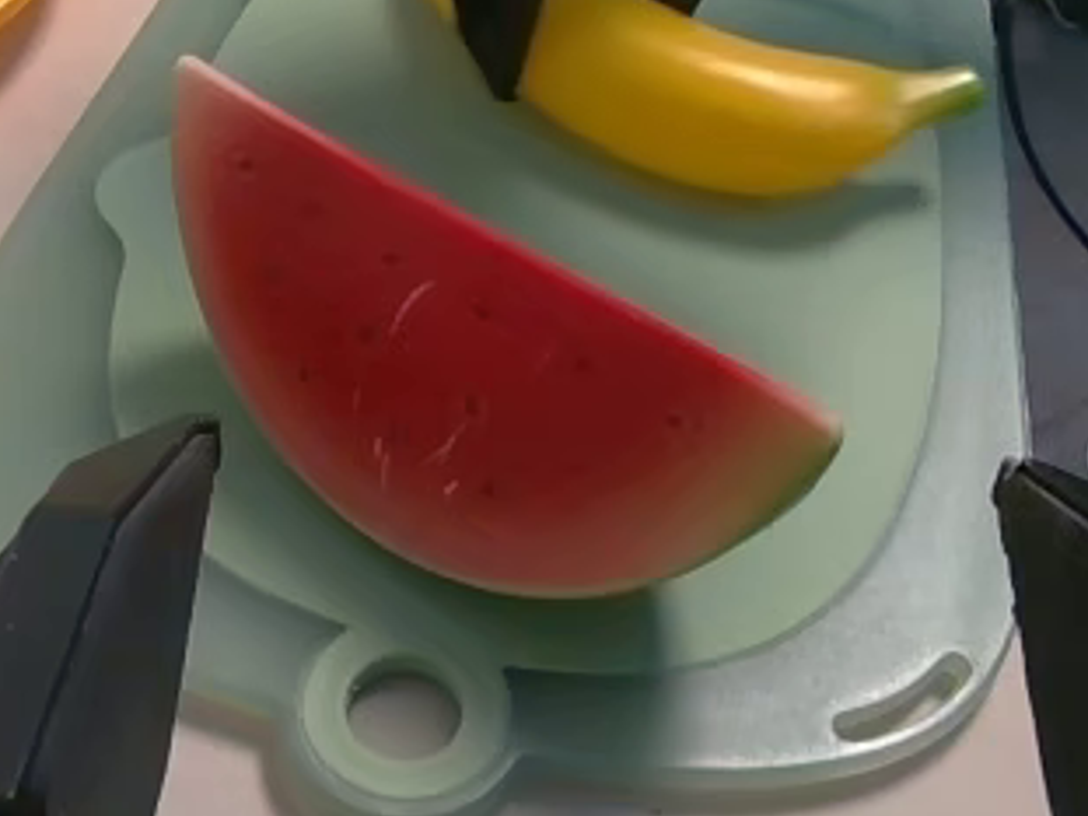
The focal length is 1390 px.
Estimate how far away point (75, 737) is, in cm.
8.7
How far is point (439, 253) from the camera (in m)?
0.220
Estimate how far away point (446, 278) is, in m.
0.220
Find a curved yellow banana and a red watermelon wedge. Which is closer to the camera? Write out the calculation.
Curved yellow banana: pixel (708, 110), depth: about 32.3 cm
Red watermelon wedge: pixel (519, 429), depth: about 21.8 cm
Depths: 21.8 < 32.3
Closer to the camera: red watermelon wedge
